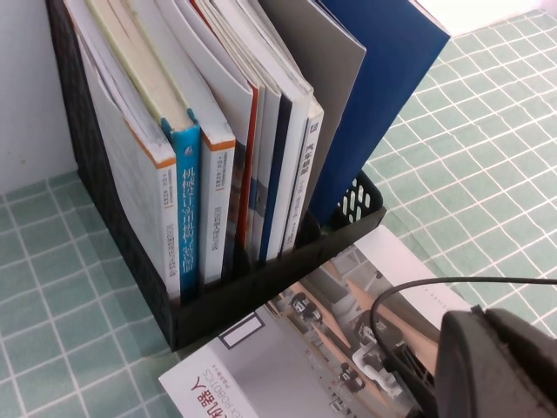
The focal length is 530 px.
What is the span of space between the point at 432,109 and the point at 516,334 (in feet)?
2.57

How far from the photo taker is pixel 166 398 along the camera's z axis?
1.693 feet

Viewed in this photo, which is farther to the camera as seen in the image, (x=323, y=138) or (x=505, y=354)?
(x=323, y=138)

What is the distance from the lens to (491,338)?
3.87 inches

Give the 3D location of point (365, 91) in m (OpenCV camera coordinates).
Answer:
(0.077, -0.111, 0.476)

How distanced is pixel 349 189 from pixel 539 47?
59.7 cm

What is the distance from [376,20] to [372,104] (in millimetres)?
74

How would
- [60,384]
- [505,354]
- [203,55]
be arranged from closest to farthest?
[505,354] → [203,55] → [60,384]

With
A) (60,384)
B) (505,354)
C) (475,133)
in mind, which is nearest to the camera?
(505,354)

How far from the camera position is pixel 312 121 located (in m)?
0.38

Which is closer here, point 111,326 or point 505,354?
point 505,354

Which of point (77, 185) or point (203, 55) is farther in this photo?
point (77, 185)

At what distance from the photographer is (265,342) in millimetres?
513

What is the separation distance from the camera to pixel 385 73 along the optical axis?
452 mm

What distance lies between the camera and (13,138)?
576 mm

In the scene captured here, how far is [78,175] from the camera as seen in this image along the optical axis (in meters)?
0.66

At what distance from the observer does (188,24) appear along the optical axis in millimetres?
383

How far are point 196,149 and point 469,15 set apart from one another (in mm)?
769

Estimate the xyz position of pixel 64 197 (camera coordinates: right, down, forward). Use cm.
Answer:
(-25.9, -2.2, 64.2)

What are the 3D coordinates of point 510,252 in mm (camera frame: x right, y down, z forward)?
(296, 49, 686)

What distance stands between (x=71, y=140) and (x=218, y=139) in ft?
1.12

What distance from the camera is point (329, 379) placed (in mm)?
502

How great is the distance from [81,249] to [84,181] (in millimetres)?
90
